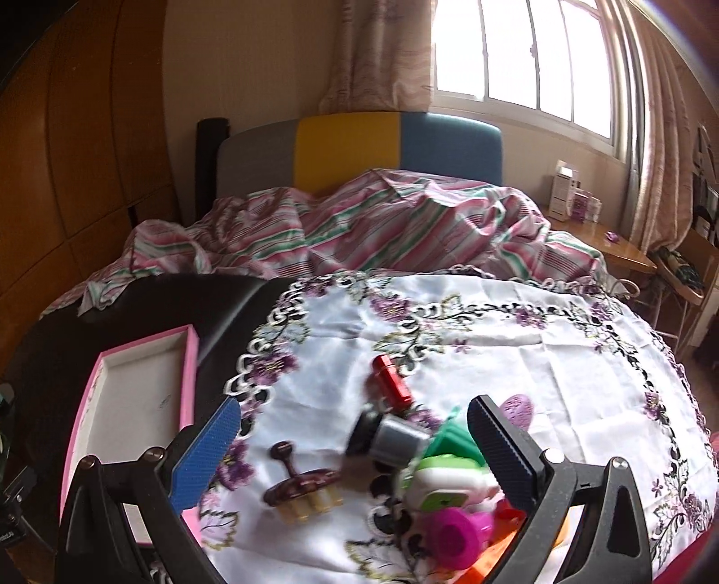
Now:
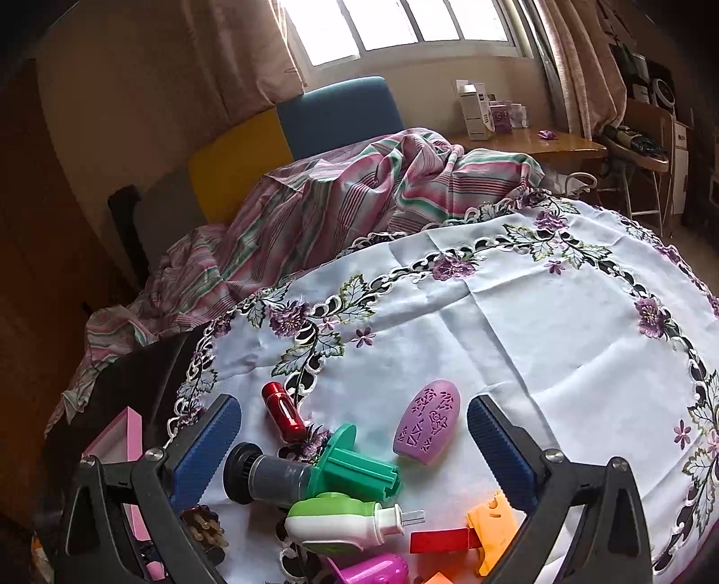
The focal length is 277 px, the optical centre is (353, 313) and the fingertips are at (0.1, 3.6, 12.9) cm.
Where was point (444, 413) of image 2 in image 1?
[527, 416]
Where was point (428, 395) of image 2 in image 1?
[516, 401]
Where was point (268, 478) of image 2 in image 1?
[395, 433]
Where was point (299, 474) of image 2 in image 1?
[423, 436]
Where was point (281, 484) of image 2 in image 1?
[407, 441]
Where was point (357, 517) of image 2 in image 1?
[478, 474]
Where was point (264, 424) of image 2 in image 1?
[364, 389]
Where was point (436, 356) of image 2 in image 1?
[514, 378]
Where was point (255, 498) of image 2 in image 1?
[372, 450]
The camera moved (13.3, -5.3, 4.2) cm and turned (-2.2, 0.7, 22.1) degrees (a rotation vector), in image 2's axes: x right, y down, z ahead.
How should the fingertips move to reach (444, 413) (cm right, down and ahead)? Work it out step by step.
In image 1: (527, 416)
Lens distortion: too large to triangulate
Depth by eye ≈ 19.5 cm
Right of the camera ≈ 7.0 cm
Down from the camera ≈ 7.6 cm
Offset = (right, down, depth) - fingertips = (7.0, 7.6, 19.5) - (0.1, 3.6, 12.9) = (6.9, 4.0, 6.6) cm
Would the fingertips close on that exact spot? no
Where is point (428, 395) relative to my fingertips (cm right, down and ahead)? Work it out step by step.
In image 1: (516, 401)
Lens distortion: too large to triangulate
Depth by eye ≈ 20.9 cm
Right of the camera ≈ 6.0 cm
Down from the camera ≈ 6.6 cm
Offset = (right, down, depth) - fingertips = (6.0, 6.6, 20.9) - (0.1, 3.6, 12.9) = (5.9, 3.0, 8.0) cm
Would the fingertips close on that exact spot? no
